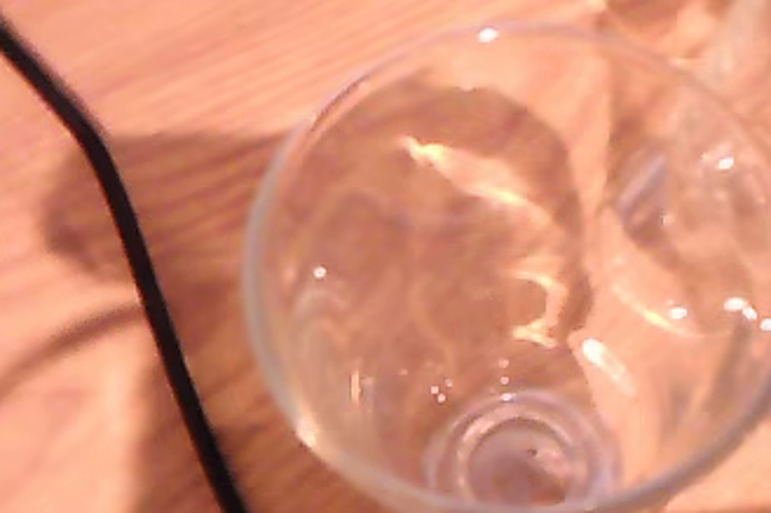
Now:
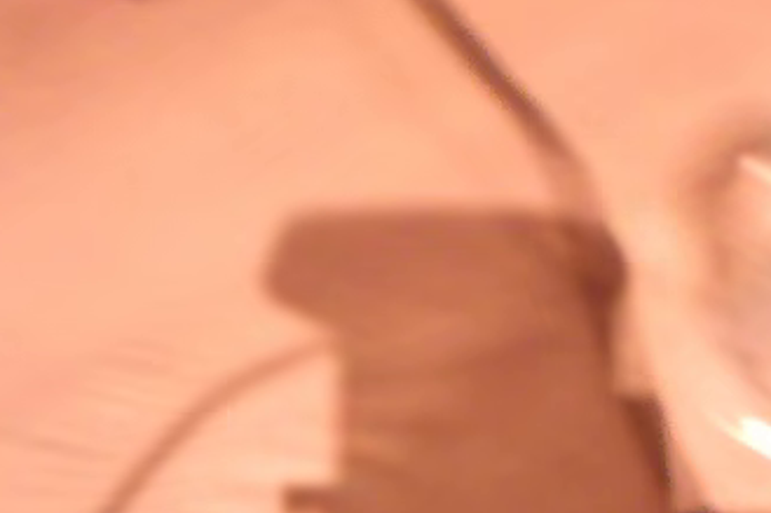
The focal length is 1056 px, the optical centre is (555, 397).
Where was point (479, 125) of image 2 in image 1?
out of view
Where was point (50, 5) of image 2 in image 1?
out of view
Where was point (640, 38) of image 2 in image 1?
out of view
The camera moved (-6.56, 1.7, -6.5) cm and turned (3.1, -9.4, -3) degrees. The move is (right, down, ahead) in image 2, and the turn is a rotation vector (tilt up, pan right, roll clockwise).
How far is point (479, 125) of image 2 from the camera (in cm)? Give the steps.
Same point in image 1: out of view, so can't triangulate
Depth ≈ 31.0 cm
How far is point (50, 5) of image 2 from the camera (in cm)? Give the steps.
Same point in image 1: out of view, so can't triangulate
Depth ≈ 31.3 cm
